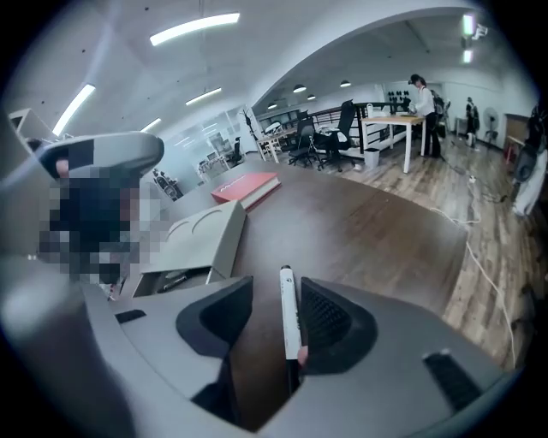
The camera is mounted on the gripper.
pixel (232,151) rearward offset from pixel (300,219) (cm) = 449.1
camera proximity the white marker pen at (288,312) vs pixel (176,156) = white marker pen at (288,312)
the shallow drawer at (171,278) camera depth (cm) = 20.3
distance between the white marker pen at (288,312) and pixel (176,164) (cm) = 563.6
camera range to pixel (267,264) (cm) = 18.7
